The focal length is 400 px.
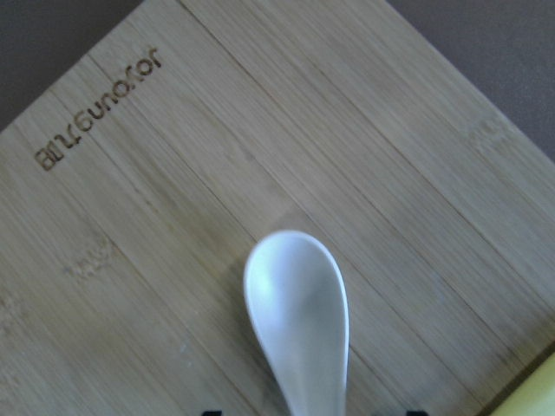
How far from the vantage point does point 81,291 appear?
0.168 metres

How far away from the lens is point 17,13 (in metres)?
0.191

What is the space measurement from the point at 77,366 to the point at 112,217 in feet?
0.206

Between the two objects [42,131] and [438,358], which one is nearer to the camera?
[438,358]

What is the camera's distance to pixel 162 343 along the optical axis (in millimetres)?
164

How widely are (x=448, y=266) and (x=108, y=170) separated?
0.476 feet

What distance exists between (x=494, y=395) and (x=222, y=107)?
15.6 cm

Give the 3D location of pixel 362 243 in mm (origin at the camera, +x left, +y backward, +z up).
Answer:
(-33, -160, -15)

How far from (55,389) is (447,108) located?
0.650 ft

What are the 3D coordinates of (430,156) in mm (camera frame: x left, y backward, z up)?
(-61, -161, 20)

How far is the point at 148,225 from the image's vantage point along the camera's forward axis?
16.8cm

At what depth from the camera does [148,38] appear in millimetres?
175

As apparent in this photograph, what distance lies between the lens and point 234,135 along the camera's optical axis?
6.62 inches

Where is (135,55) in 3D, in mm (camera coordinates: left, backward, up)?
(62, -174, 66)

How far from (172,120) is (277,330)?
0.097 metres

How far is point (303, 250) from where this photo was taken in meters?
0.152

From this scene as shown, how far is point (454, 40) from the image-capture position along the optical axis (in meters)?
0.175

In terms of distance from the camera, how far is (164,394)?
0.162m

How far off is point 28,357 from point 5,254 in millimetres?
45
